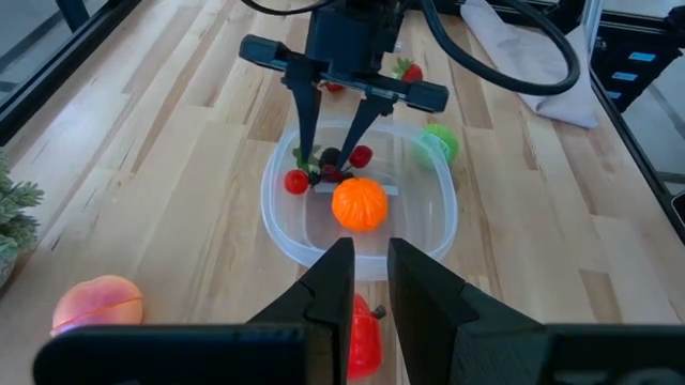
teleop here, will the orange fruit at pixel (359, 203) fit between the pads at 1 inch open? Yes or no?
no
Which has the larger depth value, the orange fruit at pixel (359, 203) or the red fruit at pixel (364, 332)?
Probably the orange fruit.
